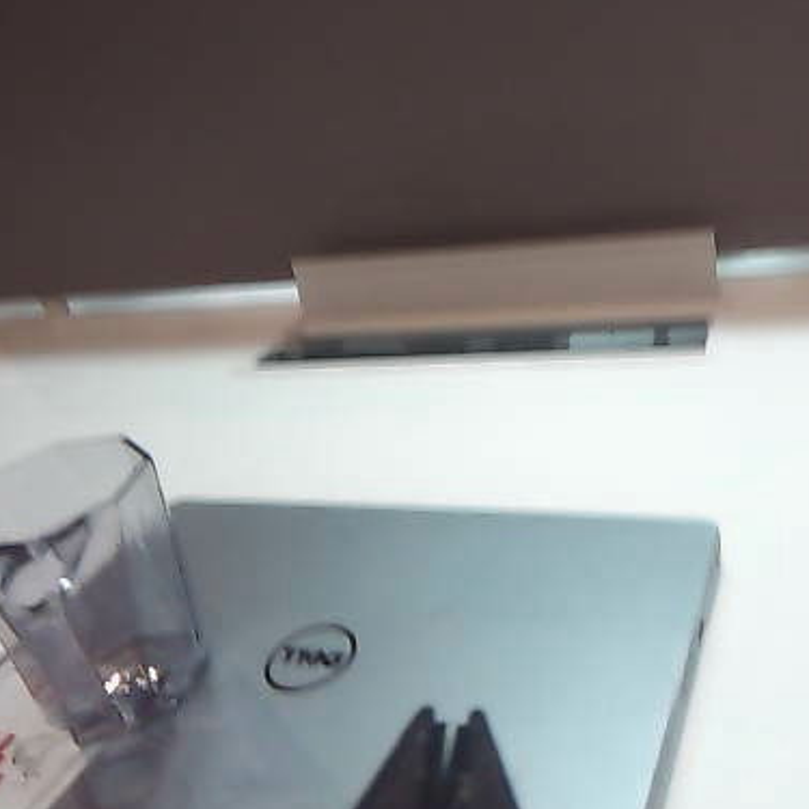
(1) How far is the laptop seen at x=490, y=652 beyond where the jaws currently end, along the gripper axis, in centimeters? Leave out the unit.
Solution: 22.7
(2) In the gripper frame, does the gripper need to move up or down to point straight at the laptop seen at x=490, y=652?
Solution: down
